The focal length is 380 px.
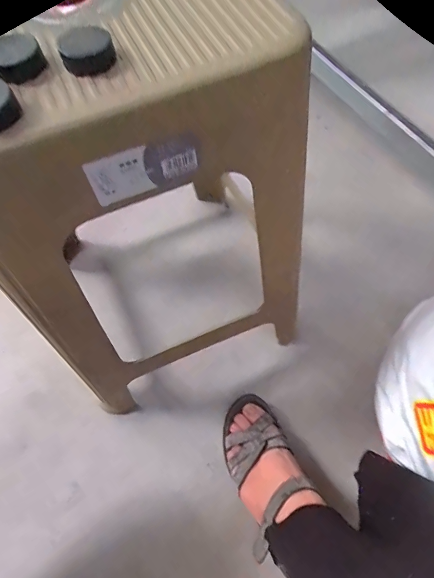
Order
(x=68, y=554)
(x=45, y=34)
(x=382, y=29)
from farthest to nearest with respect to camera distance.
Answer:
1. (x=382, y=29)
2. (x=68, y=554)
3. (x=45, y=34)

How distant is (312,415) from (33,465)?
0.446 m

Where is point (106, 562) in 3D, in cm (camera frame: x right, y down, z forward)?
(-15.4, 37.9, 53.2)

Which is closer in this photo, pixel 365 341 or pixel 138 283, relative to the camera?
pixel 365 341

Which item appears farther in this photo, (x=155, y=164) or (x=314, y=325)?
(x=314, y=325)

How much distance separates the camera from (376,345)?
612 millimetres

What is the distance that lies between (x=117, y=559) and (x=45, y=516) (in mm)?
126

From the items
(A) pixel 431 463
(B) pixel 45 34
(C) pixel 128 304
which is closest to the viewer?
(B) pixel 45 34

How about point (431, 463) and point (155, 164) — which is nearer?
point (155, 164)

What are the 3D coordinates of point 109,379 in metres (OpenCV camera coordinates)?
(-0.145, 0.123, 0.520)

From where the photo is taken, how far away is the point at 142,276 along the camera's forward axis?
740 mm

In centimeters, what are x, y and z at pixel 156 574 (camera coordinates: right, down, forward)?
(-8.2, 38.4, 51.7)

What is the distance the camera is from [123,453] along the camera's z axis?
60.9cm

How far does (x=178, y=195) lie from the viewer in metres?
0.878

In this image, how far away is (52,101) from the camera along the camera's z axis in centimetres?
21.9

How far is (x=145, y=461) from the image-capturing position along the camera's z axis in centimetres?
60.5

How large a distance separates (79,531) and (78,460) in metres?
0.096

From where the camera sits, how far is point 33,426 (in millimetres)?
614

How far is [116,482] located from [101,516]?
0.048 metres

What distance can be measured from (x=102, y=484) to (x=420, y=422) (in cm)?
46.6

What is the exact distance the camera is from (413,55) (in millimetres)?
825

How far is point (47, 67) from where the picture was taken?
8.85 inches

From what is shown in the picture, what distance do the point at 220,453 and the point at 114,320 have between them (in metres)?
0.298
